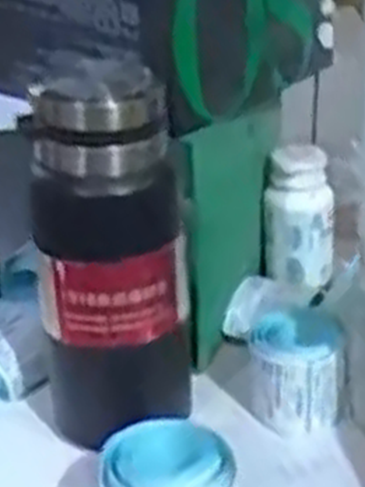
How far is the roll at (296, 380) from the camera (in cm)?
61.6
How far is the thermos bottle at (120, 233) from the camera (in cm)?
57.9
